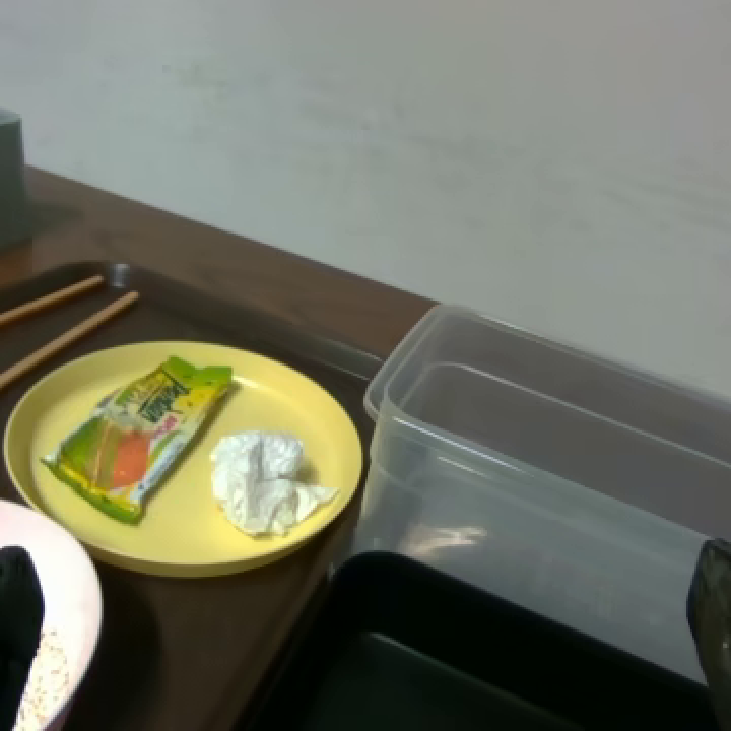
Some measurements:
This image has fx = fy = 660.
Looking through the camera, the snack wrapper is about 34.3 centimeters away.
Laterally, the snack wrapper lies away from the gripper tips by 12.2 centimeters to the left.
